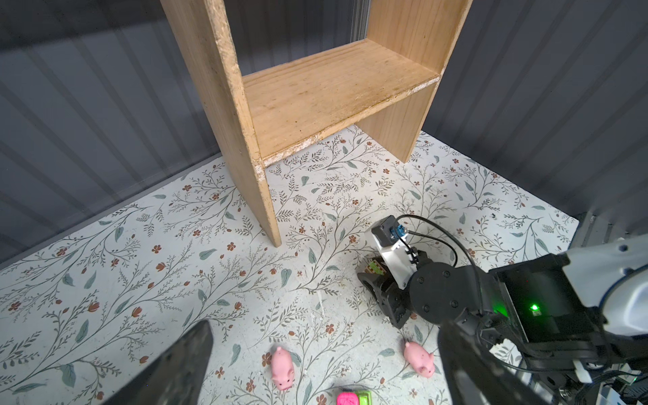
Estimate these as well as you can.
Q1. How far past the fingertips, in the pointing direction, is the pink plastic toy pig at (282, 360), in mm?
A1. 136 mm

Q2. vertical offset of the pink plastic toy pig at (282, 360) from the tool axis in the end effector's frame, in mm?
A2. down: 247 mm

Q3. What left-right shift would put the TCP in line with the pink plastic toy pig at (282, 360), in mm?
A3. left: 58 mm

